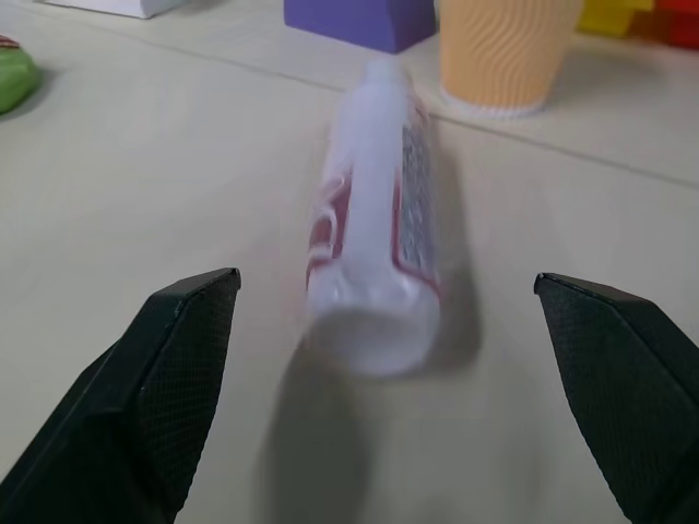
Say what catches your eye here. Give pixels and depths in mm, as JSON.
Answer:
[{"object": "pale cup", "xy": [505, 48], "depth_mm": 203}, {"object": "white tube", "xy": [378, 235], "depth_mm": 111}]

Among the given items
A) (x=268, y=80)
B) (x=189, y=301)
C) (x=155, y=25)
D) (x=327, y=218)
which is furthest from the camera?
(x=155, y=25)

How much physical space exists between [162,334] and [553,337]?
0.078m

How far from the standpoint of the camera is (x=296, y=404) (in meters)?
0.110

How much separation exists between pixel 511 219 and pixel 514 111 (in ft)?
0.280

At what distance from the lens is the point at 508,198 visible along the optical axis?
0.558ft

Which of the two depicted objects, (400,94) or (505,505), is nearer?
(505,505)

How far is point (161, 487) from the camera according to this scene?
62 millimetres

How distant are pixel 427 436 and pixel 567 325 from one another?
4.2 cm

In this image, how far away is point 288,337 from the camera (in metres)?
0.124

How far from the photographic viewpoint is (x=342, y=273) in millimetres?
105

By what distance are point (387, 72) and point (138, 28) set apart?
10.34 inches

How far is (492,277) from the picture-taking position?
0.140 metres

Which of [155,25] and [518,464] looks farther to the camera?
[155,25]

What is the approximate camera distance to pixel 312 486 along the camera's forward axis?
97 millimetres

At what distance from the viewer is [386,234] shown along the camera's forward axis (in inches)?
4.39

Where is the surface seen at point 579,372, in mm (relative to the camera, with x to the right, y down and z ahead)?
(45, 22, 82)

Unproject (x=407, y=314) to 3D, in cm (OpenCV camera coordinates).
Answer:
(1.5, 1.3, 10.3)
